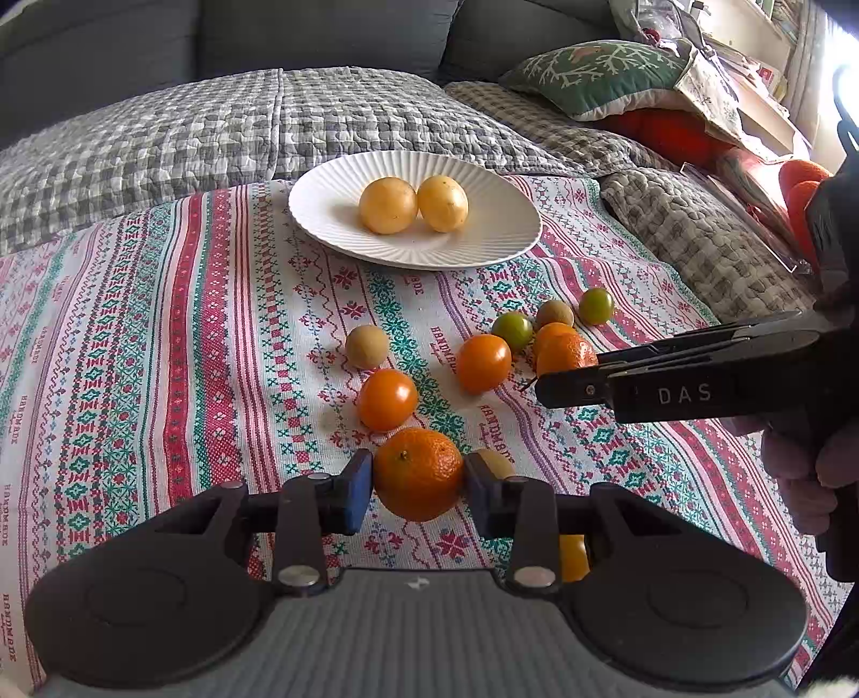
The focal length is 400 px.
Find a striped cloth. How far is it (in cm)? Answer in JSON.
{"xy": [160, 332], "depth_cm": 23.2}
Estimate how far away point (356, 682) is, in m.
0.039
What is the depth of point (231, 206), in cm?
33.1
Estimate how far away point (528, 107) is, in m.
0.628
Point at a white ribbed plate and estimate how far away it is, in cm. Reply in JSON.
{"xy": [332, 210], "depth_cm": 32.1}
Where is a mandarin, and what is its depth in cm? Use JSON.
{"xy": [419, 475], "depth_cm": 13.2}
